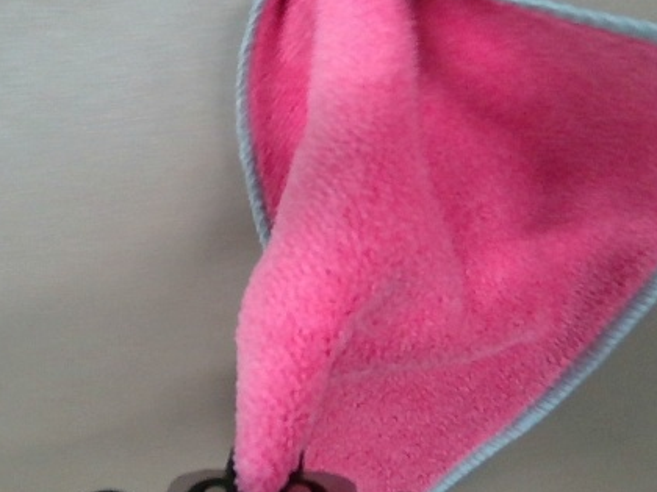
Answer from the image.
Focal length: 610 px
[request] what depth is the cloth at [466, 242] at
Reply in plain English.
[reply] The camera sees the cloth at [466, 242] at a depth of 19.1 centimetres.
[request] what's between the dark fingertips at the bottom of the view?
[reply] a fold of pink fuzzy fabric is between them.
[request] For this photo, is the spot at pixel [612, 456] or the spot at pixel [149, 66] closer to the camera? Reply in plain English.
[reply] Of the spot at pixel [612, 456] and the spot at pixel [149, 66], the camera is closer to the spot at pixel [149, 66].
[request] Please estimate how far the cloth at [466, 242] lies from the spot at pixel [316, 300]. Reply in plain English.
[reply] Going straight from the cloth at [466, 242] to the spot at pixel [316, 300] covers 7.0 centimetres.
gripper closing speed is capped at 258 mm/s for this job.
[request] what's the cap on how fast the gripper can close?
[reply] it's capped at 258 mm/s.
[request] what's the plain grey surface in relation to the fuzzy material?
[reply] the grey surface is behind the pink cloth.
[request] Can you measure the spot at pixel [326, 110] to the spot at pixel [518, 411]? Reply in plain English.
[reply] A straight line from the spot at pixel [326, 110] to the spot at pixel [518, 411] would be 12.2 centimetres long.
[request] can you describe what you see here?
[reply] a fluffy pink cloth with a grey-blue stitched edge takes up much of the view, with a raised fold running down to the bottom. behind it is a plain greyish surface, and the dark tips of a gripper show at the bottom edge. the picture is a little blurry.
